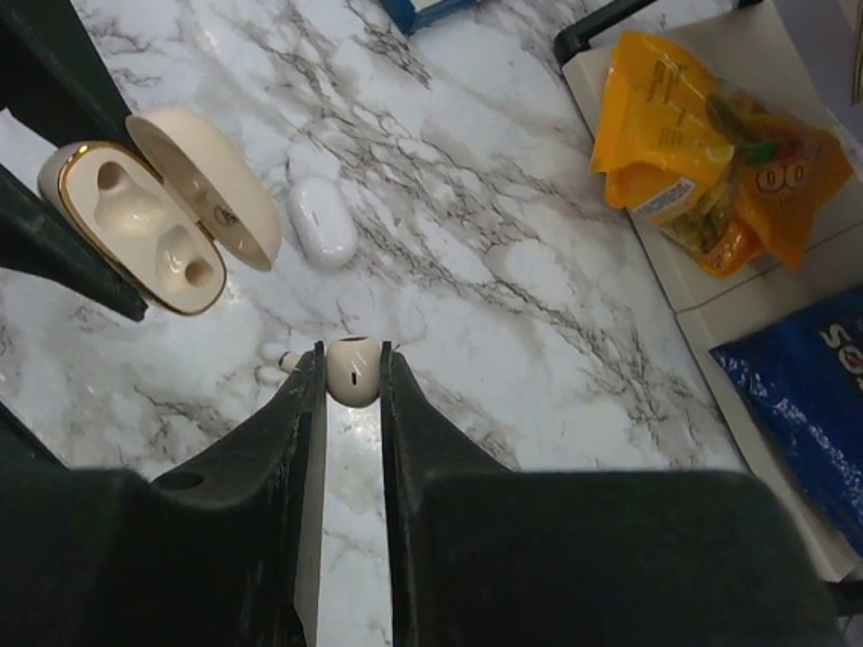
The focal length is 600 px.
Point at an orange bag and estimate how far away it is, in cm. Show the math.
Position in the image: (732, 175)
Edges: (664, 230), (744, 92)
Span in the image = sqrt((744 - 664)^2 + (230 - 92)^2) = 160 px
Physical span ≈ 12.2 cm
Depth = focal length * physical span / span in the image = 600 * 12.2 / 160 = 45.8 cm
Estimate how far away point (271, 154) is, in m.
0.439
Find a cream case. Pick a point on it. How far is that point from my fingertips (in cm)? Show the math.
Where the fingertips would meet: pixel (355, 364), depth ≈ 14.9 cm
Cream case: pixel (154, 213), depth ≈ 15.3 cm
Forward = object depth - fingertip depth = 15.3 - 14.9 = 0.4 cm
Right of the fingertips ≈ -5.2 cm
Down from the fingertips ≈ -3.8 cm
Distance = sqrt(forward^2 + right^2 + down^2) = sqrt(0.4^2 + (-5.2)^2 + (-3.8)^2) = 6.5 cm
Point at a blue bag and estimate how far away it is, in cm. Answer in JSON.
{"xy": [796, 372], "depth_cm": 45.6}
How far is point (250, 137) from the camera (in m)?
0.437
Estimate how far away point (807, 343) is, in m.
0.472
